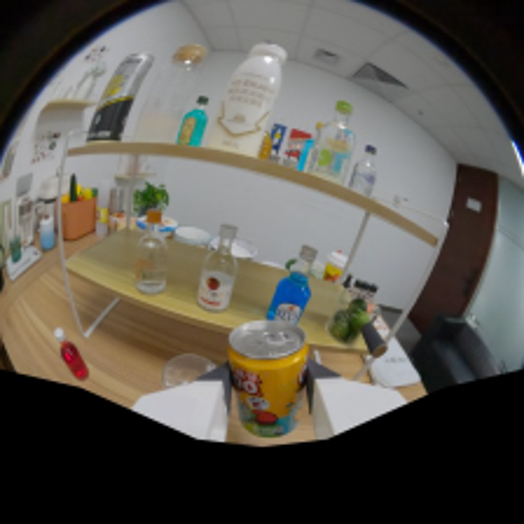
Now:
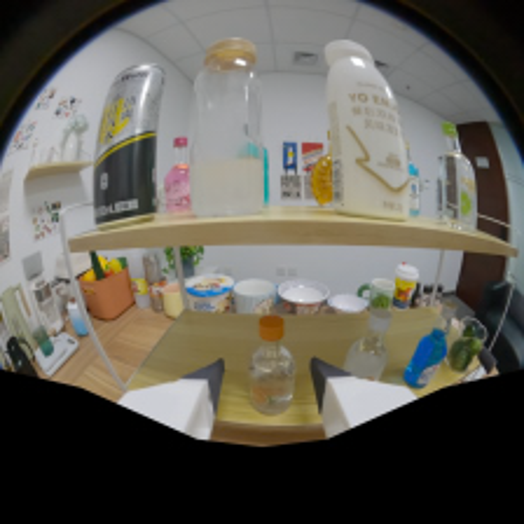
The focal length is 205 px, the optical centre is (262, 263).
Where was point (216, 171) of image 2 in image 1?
[147, 121]
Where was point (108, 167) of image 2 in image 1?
[102, 112]
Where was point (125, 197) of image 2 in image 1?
[105, 129]
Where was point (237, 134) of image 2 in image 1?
[163, 103]
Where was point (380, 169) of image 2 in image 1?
[227, 123]
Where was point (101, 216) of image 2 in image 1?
[90, 137]
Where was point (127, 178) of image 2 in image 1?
[110, 120]
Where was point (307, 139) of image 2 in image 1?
[298, 126]
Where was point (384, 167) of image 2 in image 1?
[231, 121]
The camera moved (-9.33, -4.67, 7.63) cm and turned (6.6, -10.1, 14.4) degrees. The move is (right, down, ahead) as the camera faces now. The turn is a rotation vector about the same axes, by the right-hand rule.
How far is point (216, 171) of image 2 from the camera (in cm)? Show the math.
Match in image 1: (147, 121)
Lens distortion: too large to triangulate
Depth by eye ≈ 10.0 cm
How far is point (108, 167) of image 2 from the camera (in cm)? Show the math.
Match in image 1: (102, 112)
Lens distortion: too large to triangulate
Depth by eye ≈ 9.6 cm
